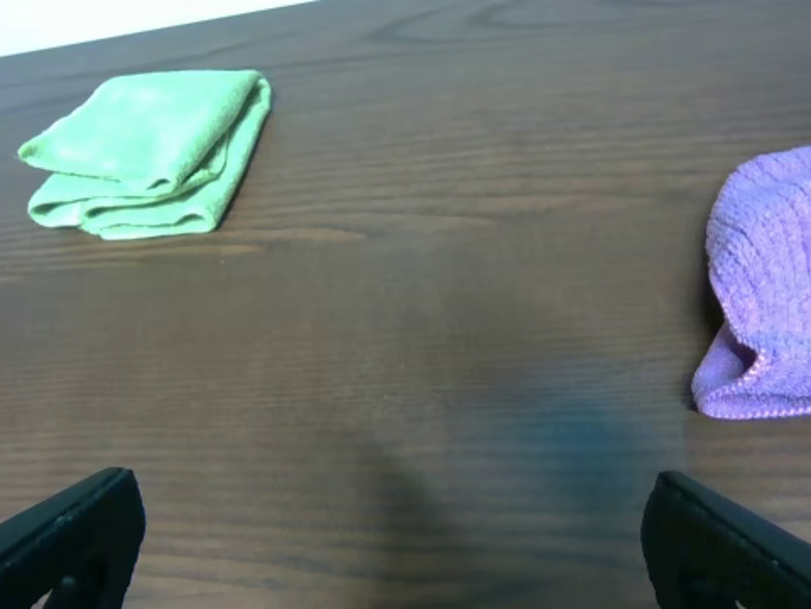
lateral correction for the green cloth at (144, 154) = 6.2 in to the left
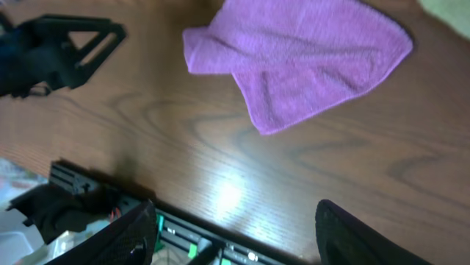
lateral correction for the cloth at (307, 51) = 4.3 in to the right
